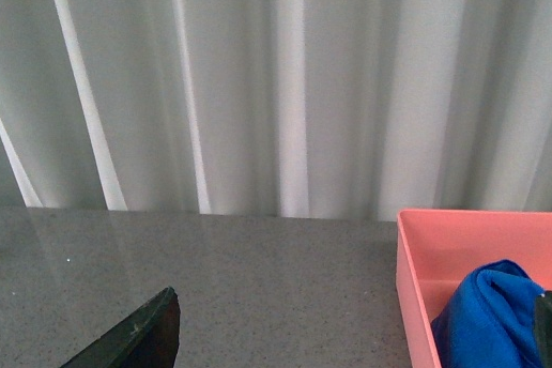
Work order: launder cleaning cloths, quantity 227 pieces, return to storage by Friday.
Q: Determine if the end effector, advanced 130mm along its pointing direction, would still be short of the towel at pixel (x=497, y=355).
A: yes
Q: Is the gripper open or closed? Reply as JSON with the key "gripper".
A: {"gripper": "open"}
Q: left/right distance from the fingertips to the towel at pixel (x=497, y=355)
A: right by 146mm
Q: Homework: in the wrist camera image, how far above or below the gripper axis is the towel at pixel (x=497, y=355)?
A: down by 217mm
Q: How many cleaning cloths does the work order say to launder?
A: 227 pieces
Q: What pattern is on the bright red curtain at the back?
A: The curtain at the back is not bright red; it is a plain pale grey or white.
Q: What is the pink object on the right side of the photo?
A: An open box or bin
